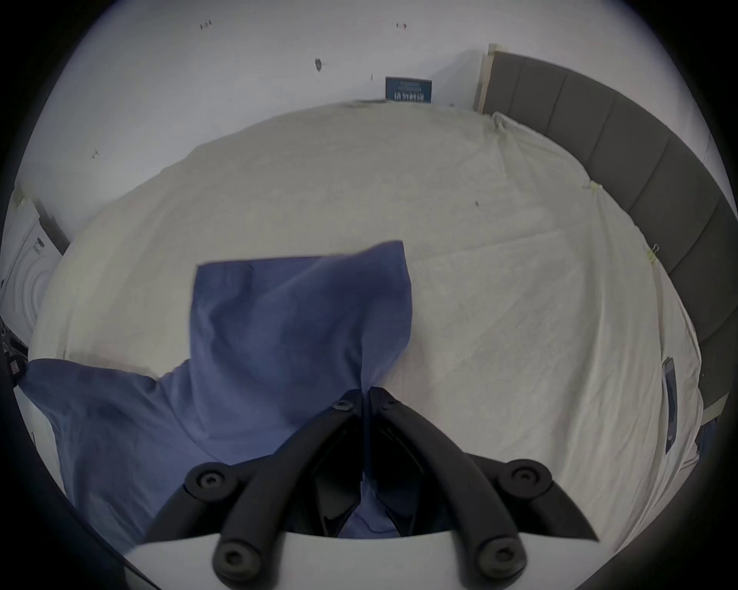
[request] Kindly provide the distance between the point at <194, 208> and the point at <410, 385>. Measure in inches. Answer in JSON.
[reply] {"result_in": 14.5}
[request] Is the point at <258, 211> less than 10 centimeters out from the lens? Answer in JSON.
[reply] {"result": false}
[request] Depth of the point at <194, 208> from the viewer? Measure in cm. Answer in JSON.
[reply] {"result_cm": 24.6}
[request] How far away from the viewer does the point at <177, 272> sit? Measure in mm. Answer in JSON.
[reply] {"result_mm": 184}
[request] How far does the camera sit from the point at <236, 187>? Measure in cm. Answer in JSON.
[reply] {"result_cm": 26.2}
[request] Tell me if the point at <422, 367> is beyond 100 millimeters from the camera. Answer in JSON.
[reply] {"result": true}
